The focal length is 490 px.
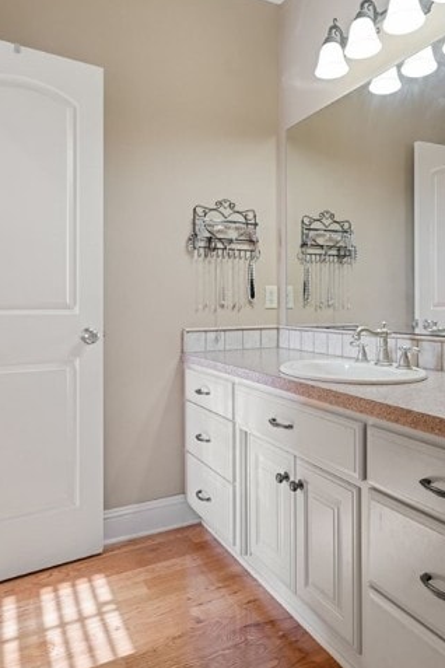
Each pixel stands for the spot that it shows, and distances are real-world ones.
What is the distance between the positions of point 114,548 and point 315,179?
1950mm

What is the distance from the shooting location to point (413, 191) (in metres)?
1.87

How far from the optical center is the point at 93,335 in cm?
210

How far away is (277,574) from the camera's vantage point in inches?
67.3

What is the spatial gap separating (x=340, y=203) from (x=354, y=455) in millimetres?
1346

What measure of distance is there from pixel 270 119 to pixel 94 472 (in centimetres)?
194

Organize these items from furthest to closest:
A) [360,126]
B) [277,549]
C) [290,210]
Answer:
[290,210], [360,126], [277,549]

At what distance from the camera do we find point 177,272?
2361 mm

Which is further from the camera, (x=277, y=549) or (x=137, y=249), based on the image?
(x=137, y=249)

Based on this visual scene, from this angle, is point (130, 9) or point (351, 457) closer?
point (351, 457)

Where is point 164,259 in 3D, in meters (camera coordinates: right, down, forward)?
(-0.27, -0.36, 2.33)

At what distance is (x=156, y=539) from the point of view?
2.31m

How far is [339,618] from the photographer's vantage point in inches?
55.2

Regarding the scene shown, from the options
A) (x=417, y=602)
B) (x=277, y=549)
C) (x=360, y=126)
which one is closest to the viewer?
(x=417, y=602)

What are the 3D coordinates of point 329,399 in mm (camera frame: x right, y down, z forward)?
(302, 181, 1375)

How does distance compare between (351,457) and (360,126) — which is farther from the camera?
(360,126)

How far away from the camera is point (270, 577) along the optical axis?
1.77 metres

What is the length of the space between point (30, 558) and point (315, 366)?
1.37 meters

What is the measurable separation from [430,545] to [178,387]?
4.94 ft

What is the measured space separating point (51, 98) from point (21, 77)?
123 millimetres

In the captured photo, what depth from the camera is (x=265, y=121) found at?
2.54m

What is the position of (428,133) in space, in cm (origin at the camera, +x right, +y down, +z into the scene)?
(78, -75, 177)

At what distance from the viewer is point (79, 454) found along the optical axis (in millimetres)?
2116
